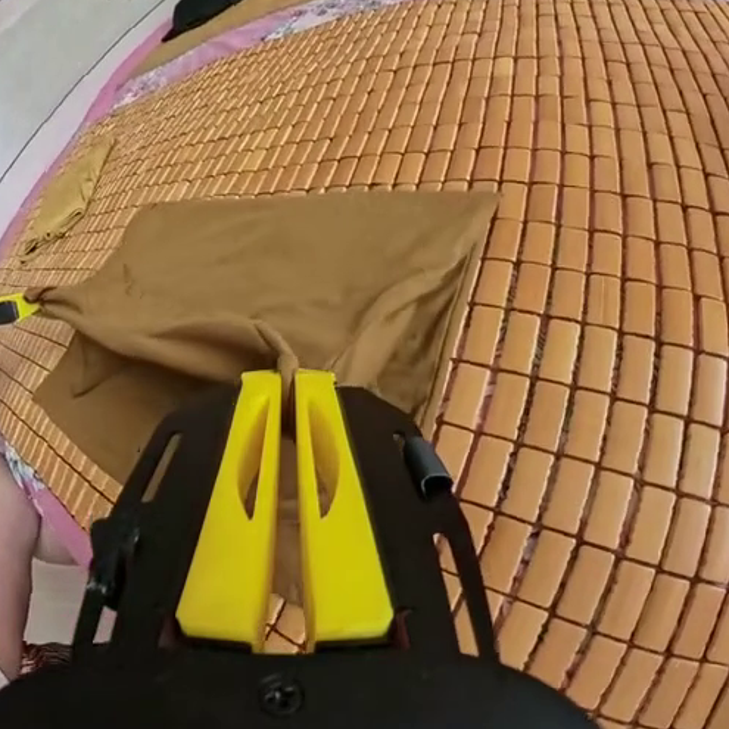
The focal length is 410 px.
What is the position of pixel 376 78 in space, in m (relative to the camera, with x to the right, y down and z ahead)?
(0.028, -0.351, 0.446)

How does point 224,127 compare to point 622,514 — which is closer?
point 622,514

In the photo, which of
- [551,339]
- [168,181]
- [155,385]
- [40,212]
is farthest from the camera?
[40,212]

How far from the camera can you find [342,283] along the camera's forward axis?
31.6 centimetres

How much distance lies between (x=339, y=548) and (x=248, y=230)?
1.235 feet

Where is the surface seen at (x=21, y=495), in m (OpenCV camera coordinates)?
(-0.489, 0.193, 0.442)

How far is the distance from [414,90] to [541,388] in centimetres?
35.9

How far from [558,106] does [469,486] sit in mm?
342

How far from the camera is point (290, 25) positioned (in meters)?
0.66

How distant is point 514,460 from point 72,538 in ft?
1.32

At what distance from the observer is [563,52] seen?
13.90 inches

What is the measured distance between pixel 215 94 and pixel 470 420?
0.71m

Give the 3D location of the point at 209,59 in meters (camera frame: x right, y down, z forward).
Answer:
(-0.322, -0.708, 0.754)

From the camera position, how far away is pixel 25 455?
1.306 ft

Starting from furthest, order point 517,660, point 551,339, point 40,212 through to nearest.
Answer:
1. point 40,212
2. point 551,339
3. point 517,660

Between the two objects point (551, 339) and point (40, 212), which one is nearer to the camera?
point (551, 339)

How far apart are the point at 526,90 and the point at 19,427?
728 millimetres

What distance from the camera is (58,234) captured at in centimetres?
64.0

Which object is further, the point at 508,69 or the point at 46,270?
the point at 46,270

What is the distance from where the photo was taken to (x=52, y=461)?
37.3cm

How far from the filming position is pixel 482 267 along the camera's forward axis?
0.29 m

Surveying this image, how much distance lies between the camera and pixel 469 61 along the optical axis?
0.40 m

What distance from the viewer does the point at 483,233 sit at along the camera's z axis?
11.68 inches
